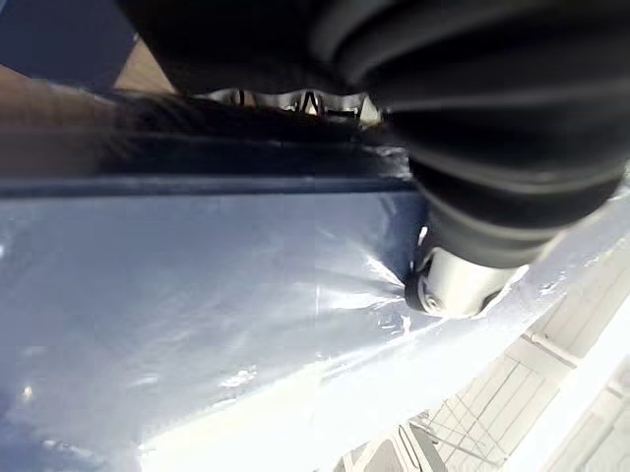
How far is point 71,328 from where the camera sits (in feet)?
0.269

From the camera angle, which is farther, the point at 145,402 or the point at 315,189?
the point at 145,402

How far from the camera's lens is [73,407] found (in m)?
0.095

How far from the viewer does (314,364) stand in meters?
0.129

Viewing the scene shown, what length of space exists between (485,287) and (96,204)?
9.5cm

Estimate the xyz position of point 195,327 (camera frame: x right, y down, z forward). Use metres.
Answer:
(-0.042, 0.027, 0.097)

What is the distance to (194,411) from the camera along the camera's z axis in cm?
12.0

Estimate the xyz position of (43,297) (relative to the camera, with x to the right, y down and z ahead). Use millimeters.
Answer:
(-70, 13, 75)

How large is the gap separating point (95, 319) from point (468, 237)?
10.1 centimetres

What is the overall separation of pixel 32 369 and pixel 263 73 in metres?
0.103

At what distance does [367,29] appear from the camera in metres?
0.055

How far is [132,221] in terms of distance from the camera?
73 mm

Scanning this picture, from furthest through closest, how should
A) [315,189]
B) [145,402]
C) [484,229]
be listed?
[145,402]
[315,189]
[484,229]

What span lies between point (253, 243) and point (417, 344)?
0.096m

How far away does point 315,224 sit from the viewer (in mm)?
92

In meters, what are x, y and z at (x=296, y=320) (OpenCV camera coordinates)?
(-0.010, 0.028, 0.109)

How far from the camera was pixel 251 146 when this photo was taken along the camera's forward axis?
0.086m

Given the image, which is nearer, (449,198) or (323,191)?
(449,198)

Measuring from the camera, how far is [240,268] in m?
0.092

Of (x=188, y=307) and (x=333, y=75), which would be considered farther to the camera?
(x=188, y=307)

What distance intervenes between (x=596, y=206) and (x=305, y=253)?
7.0cm

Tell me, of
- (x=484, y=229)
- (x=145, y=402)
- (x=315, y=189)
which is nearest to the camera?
(x=484, y=229)
